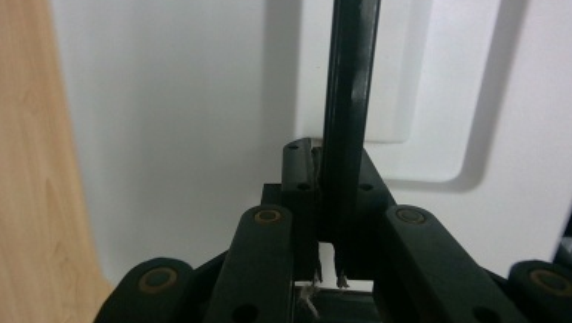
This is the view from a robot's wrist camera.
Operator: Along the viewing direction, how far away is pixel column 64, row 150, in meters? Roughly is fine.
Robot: About 0.30 m from the camera.
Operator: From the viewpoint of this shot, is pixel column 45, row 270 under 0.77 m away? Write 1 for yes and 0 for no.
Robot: 1
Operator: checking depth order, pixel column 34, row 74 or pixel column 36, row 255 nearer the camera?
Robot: Pixel column 34, row 74, I think.
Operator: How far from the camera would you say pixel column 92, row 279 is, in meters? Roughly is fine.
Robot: It's about 0.35 m away.
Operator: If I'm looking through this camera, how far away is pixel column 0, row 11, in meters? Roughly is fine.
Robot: Estimated at 0.26 m.
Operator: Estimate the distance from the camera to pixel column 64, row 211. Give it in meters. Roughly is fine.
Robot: The depth is 0.32 m.
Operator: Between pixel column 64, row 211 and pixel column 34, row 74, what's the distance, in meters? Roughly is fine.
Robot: ~0.13 m
